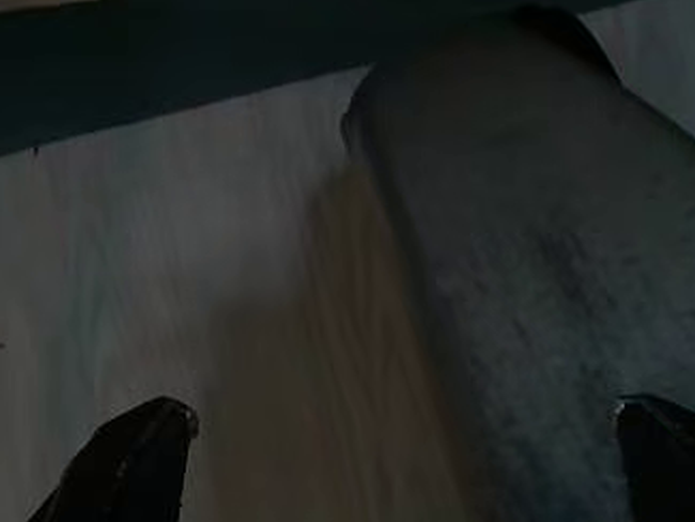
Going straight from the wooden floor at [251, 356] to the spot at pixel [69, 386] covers twelve centimetres.
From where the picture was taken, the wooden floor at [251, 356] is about fifty-two centimetres away.
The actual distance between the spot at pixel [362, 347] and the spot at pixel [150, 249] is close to fourteen centimetres.
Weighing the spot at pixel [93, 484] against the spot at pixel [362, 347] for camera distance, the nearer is the spot at pixel [93, 484].
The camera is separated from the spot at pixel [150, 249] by fifty-four centimetres.
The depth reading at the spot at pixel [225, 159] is fifty-four centimetres.
